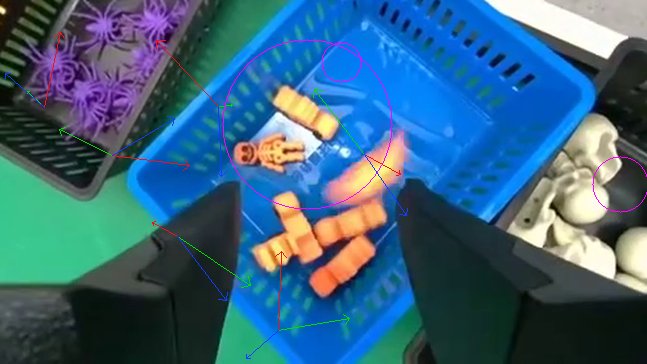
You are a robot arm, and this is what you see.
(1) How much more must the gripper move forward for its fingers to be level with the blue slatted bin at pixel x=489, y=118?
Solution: Roughly 4.2 inches.
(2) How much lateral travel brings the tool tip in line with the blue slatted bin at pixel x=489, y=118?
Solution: For the blue slatted bin at pixel x=489, y=118: 3.7 inches to the right.
